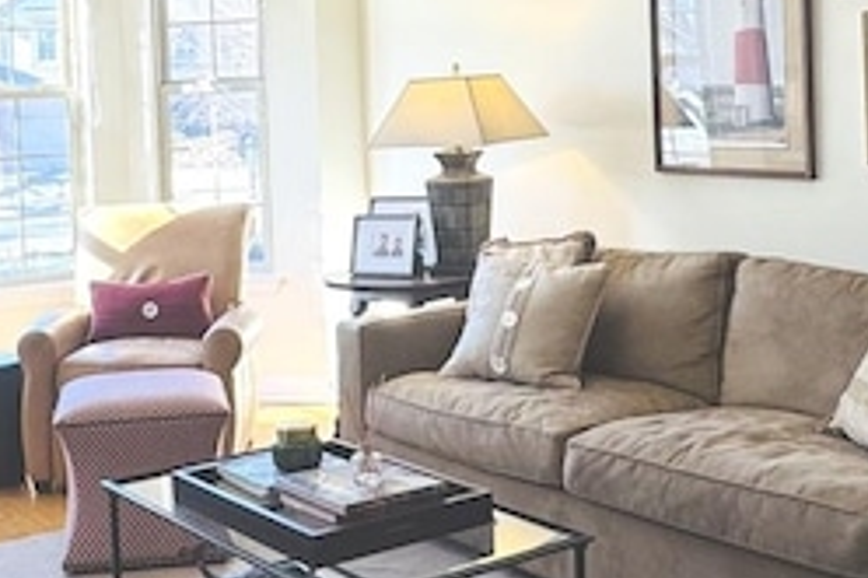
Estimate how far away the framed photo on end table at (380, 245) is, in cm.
560.2
